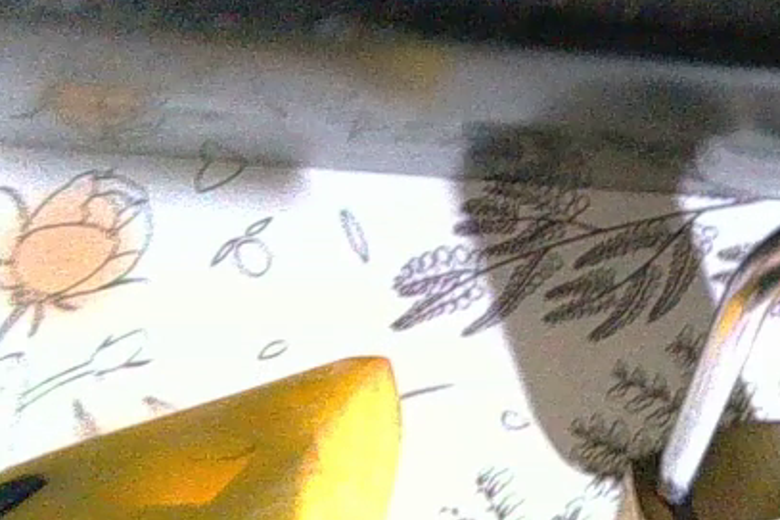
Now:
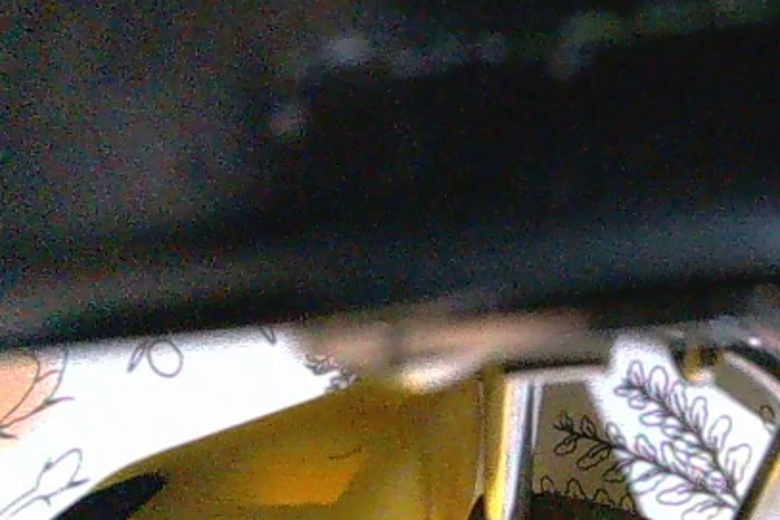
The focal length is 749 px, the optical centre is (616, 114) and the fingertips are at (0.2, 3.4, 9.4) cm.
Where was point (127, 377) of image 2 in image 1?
[209, 269]
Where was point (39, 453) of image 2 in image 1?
[100, 330]
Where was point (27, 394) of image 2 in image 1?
[100, 267]
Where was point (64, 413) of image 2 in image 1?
[133, 294]
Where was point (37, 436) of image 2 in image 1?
[100, 311]
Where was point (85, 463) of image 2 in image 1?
[148, 344]
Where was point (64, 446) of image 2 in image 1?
[128, 325]
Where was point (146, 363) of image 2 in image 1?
[233, 259]
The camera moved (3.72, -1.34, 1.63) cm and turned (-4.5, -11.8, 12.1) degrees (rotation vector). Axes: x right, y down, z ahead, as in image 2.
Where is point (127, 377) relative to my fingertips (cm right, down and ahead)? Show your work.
Same point in image 1: (209, 269)
Lens distortion: small
Without the rotation = (209, 269) rotated by (4.5, 11.8, -12.1) degrees = (425, 258)
Shift in x = 425 - 127 = 298 px
Pixels from centre = 425 - 616 = -191 px
Depth = (focal length * move right - pixels from centre * move ahead) / shift = (749 * 3.72 - (-191) * 1.63) / 298 = (2786.28 - (-311.33)) / 298 = 3097.61 / 298 = 10.4 cm
Right of the camera = (x - centre x) * depth / focal length = (127 - 616) * 10.4 / 749 = -6.8 cm
Down from the camera = (y - centre y) * depth / focal length = (377 - 114) * 10.4 / 749 = 3.7 cm
Offset = (right, down, depth) - fingertips = (-6.8, 3.7, 10.4) - (0.2, 3.4, 9.4) = (-7.0, 0.3, 1.0) cm
Between the fingers? no
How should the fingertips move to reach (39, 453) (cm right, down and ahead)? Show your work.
Same point in image 1: (100, 330)
Lens distortion: small
Without the rotation = (100, 330) rotated by (4.5, 11.8, -12.1) degrees = (351, 325)
Shift in x = 351 - 39 = 312 px
Pixels from centre = 351 - 616 = -265 px
Depth = (focal length * move right - pixels from centre * move ahead) / shift = (749 * 3.72 - (-265) * 1.63) / 312 = (2786.28 - (-431.95)) / 312 = 3218.23 / 312 = 10.3 cm
Right of the camera = (x - centre x) * depth / focal length = (39 - 616) * 10.3 / 749 = -7.9 cm
Down from the camera = (y - centre y) * depth / focal length = (453 - 114) * 10.3 / 749 = 4.7 cm
Offset = (right, down, depth) - fingertips = (-7.9, 4.7, 10.3) - (0.2, 3.4, 9.4) = (-8.1, 1.3, 0.9) cm
Between the fingers? no
